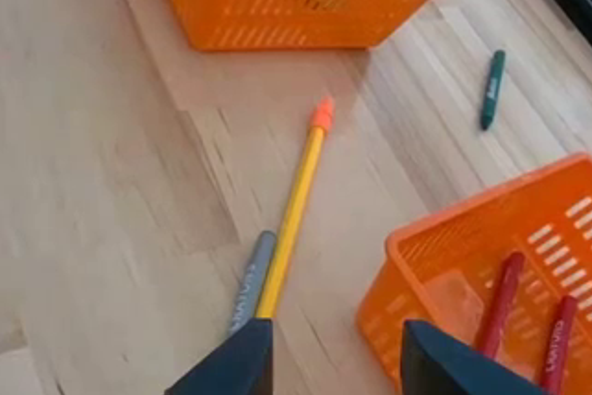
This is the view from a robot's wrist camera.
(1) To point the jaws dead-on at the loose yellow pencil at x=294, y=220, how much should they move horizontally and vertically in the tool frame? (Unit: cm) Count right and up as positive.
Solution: [-0.9, -3.1]
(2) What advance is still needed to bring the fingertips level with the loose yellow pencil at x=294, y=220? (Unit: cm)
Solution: 16.0
